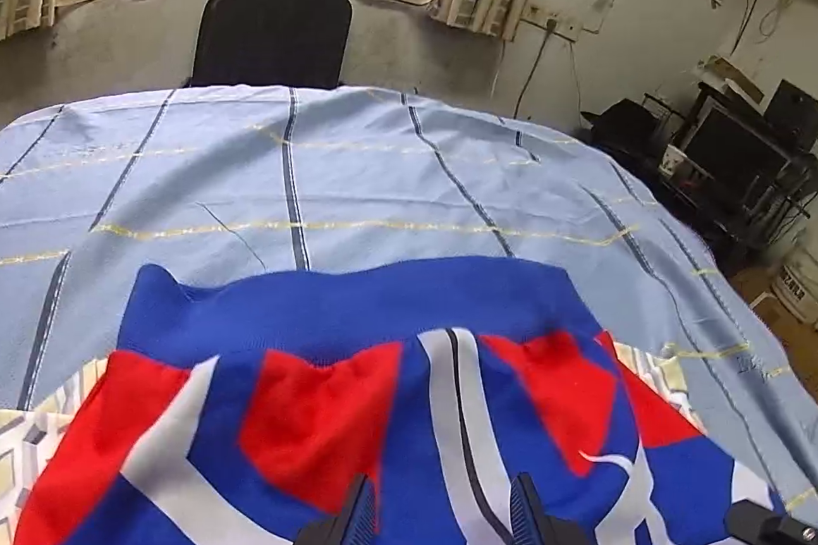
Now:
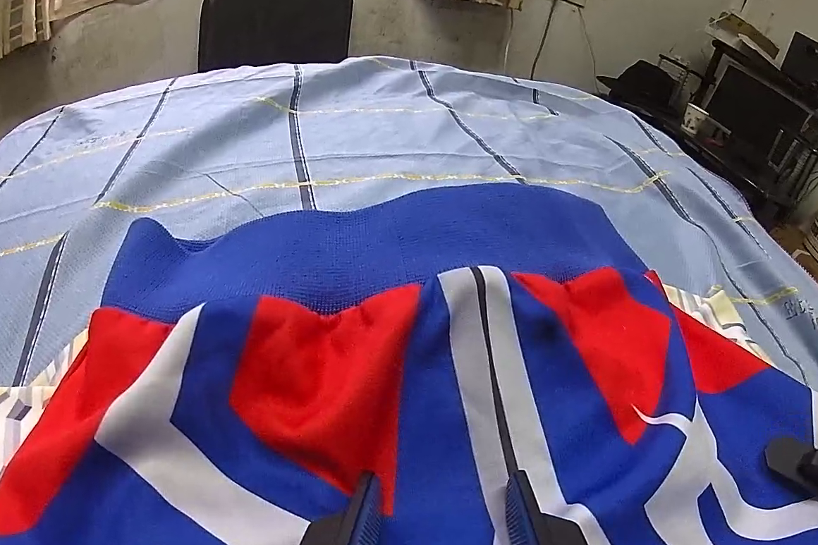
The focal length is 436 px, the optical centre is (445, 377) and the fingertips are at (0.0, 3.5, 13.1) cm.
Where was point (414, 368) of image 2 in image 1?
[396, 411]
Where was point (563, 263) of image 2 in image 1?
[525, 326]
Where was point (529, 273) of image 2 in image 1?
[495, 336]
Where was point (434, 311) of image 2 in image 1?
[414, 365]
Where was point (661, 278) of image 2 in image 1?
[615, 338]
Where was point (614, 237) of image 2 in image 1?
[574, 301]
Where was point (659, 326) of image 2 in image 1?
[607, 385]
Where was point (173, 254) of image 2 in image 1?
[180, 301]
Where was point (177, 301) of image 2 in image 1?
[189, 349]
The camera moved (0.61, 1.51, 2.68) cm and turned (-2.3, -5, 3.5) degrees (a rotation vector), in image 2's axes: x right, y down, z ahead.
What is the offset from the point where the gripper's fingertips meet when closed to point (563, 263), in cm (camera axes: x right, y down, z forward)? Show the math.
In image 1: (525, 326)
Lens distortion: too large to triangulate
Depth by eye: about 16.5 cm
Right of the camera: about 4.7 cm
Down from the camera: about -4.6 cm
Offset = (right, down, depth) - fingertips = (4.7, -4.6, 16.5) - (0.0, 3.5, 13.1) = (4.7, -8.1, 3.4) cm
Would the fingertips close on that exact spot? no
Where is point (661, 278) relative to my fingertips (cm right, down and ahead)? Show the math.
In image 1: (615, 338)
Lens distortion: too large to triangulate
Depth by eye: about 26.9 cm
Right of the camera: about 15.0 cm
Down from the camera: about -6.9 cm
Offset = (right, down, depth) - fingertips = (15.0, -6.9, 26.9) - (0.0, 3.5, 13.1) = (15.0, -10.4, 13.8) cm
Would the fingertips close on that exact spot? no
